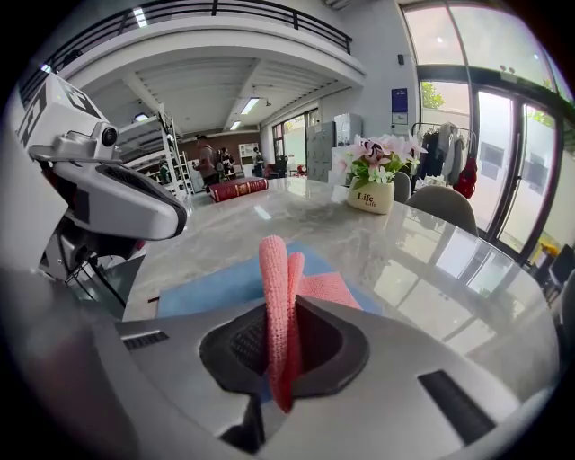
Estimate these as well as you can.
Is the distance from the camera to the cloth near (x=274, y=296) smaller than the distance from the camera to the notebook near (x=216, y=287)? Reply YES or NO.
YES

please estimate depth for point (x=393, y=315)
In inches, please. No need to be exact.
4 in

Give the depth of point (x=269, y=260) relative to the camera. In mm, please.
94 mm

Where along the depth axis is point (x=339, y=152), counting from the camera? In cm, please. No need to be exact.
244 cm

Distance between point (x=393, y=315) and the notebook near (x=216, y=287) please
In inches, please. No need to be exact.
8 in

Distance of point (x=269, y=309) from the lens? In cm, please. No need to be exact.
8 cm

